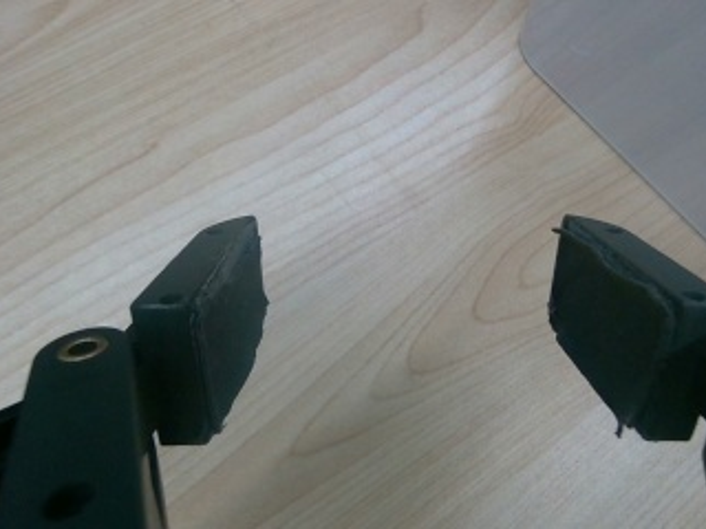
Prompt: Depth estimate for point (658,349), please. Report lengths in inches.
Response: 2.8

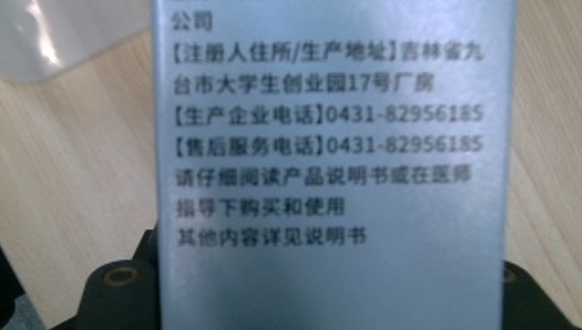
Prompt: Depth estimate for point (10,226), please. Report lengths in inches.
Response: 7.4

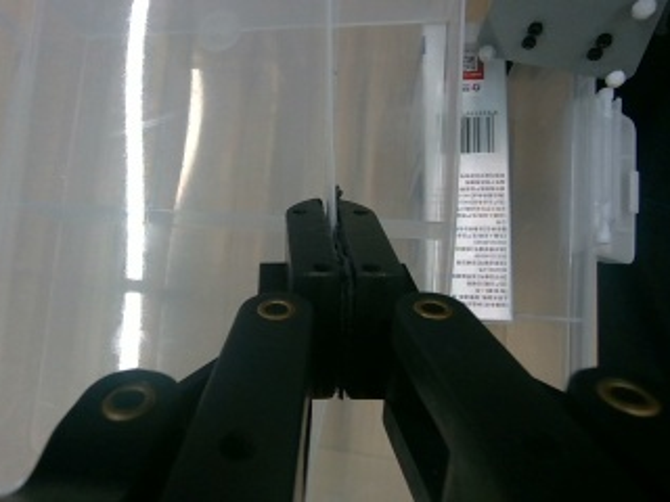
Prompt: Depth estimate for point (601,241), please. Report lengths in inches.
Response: 7.3

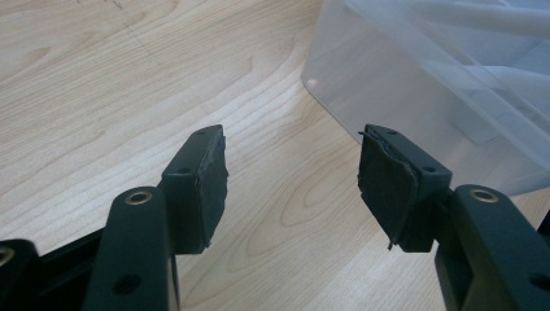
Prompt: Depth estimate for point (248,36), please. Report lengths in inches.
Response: 10.2

